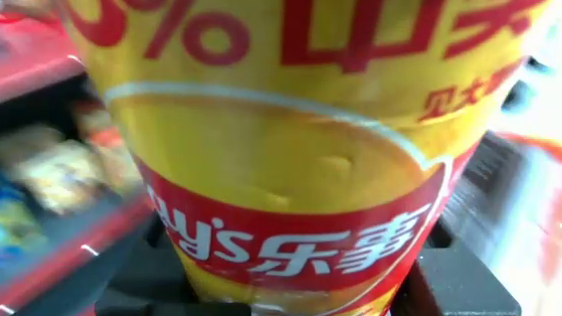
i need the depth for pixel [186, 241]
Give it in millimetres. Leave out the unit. 60
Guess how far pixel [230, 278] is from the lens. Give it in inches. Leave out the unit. 2.4
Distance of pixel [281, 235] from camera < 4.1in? yes
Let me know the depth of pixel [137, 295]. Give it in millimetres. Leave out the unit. 71
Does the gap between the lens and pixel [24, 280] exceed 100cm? no
